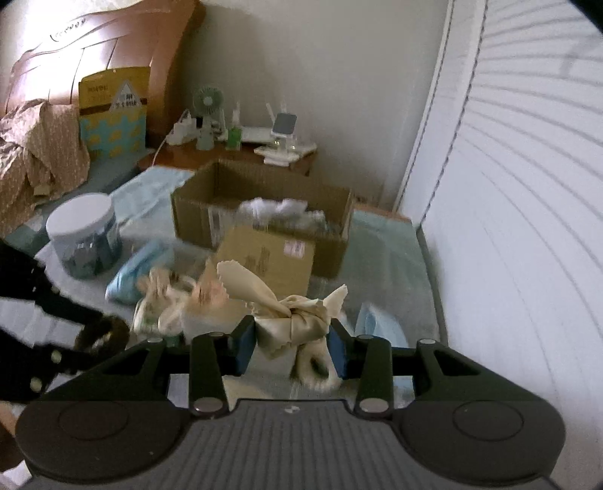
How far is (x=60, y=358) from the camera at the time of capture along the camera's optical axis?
4.55 inches

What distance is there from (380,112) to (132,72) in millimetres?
852

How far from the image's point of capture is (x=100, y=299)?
0.27 meters

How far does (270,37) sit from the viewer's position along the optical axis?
0.77 meters

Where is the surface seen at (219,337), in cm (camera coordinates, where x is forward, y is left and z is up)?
(9.7, 2.7, -2.8)

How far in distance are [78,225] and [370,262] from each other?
1.244 feet

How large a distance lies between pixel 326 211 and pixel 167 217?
0.821 feet

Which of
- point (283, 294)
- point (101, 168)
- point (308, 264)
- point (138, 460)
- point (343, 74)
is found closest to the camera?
point (138, 460)

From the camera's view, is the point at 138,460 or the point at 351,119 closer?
the point at 138,460

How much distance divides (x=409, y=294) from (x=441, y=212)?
0.19 meters

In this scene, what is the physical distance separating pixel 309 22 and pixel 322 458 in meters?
1.09

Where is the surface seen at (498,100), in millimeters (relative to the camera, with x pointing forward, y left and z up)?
(255, -276, 213)

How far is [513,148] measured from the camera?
0.737 ft

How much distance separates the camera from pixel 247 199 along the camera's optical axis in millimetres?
448

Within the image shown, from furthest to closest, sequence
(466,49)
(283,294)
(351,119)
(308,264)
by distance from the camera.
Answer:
1. (351,119)
2. (466,49)
3. (308,264)
4. (283,294)

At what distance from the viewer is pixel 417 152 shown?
0.82 meters

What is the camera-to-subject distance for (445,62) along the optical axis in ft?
1.94

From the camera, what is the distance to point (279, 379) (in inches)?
9.20

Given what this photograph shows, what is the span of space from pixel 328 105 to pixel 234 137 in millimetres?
356

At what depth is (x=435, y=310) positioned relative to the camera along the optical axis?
328mm

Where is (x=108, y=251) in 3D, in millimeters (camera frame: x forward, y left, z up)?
(298, 231, 10)

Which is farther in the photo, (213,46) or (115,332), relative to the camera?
(213,46)

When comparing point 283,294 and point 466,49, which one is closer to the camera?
point 283,294
